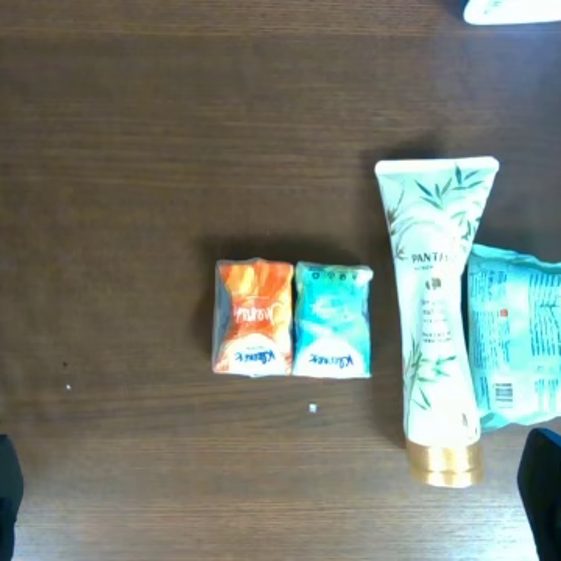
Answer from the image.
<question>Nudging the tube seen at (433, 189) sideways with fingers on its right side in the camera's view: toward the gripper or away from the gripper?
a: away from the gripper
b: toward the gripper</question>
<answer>b</answer>
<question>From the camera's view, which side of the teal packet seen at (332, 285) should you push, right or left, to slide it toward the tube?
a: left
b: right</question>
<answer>a</answer>
